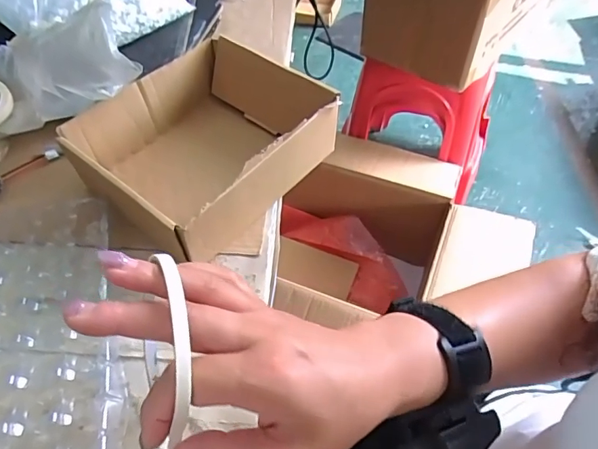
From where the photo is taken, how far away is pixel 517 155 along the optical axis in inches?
56.63

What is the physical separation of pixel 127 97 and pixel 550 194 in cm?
126.2

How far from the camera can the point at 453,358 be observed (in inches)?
10.33

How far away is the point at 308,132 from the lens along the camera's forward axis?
423 mm

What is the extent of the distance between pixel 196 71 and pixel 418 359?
38.3 centimetres

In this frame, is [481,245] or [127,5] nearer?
[127,5]

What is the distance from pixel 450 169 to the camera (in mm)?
1128

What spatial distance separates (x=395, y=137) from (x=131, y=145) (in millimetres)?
1236

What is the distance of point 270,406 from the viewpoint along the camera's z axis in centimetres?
19.7

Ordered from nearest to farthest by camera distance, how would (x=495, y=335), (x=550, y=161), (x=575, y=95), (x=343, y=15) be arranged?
(x=495, y=335), (x=550, y=161), (x=575, y=95), (x=343, y=15)

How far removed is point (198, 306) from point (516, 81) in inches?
70.70

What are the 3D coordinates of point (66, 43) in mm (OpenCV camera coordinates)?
(-216, -167, 412)

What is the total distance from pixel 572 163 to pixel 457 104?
62.8 cm

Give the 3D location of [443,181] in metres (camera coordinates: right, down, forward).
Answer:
(0.329, -0.097, 1.089)

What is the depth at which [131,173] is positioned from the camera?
46.8 centimetres

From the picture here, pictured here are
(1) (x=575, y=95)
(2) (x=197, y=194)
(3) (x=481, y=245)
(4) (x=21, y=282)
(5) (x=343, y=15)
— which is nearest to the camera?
(4) (x=21, y=282)

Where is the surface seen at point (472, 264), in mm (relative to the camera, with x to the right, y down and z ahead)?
(343, 82, 946)

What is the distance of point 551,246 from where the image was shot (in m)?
1.285

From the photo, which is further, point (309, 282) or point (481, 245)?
point (309, 282)

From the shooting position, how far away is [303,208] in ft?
3.937

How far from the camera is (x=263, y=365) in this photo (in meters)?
0.199

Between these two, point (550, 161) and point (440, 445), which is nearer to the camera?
point (440, 445)

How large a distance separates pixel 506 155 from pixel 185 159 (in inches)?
47.49
